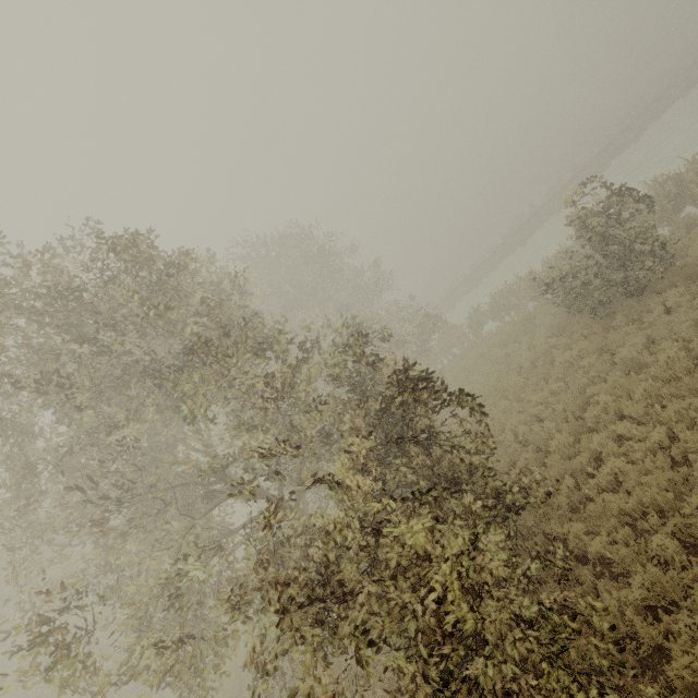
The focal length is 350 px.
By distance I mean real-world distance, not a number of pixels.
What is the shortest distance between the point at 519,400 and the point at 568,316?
553 centimetres

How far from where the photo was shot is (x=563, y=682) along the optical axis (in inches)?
172

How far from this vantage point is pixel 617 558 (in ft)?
20.5

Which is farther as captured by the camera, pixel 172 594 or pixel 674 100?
pixel 674 100

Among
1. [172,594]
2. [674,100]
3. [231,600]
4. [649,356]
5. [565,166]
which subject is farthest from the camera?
[565,166]

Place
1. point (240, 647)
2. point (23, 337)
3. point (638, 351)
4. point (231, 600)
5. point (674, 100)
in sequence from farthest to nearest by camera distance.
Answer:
point (674, 100)
point (240, 647)
point (638, 351)
point (23, 337)
point (231, 600)

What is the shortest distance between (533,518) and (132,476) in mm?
9993

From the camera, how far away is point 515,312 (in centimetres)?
2220

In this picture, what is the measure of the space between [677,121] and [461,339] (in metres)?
26.2

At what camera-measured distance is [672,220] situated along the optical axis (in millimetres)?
13602

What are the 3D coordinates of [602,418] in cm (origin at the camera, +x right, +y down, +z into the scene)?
(675, 184, 929)

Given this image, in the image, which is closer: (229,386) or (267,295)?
(229,386)

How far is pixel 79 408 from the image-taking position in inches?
215

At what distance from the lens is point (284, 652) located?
11.7 ft

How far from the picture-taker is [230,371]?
20.0ft

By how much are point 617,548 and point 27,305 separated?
11588 millimetres

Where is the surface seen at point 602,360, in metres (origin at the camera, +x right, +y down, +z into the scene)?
(8.13, 0.37, 11.20)

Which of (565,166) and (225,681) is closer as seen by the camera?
(225,681)

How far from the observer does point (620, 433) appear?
8406mm

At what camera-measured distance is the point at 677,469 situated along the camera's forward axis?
646 cm
